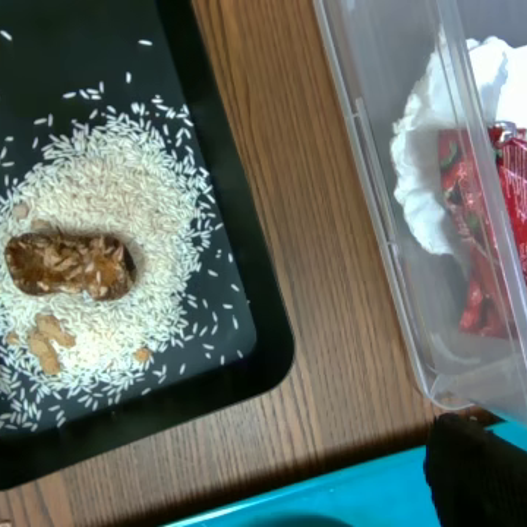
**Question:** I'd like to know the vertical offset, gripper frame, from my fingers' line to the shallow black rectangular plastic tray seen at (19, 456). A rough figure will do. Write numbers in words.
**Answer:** down by fourteen centimetres

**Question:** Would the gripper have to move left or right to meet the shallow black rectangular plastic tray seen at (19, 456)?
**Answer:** left

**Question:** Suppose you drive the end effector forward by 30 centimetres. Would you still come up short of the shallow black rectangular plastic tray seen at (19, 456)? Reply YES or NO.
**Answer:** NO

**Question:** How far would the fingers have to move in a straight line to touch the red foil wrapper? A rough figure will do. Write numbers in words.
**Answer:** twenty-six centimetres

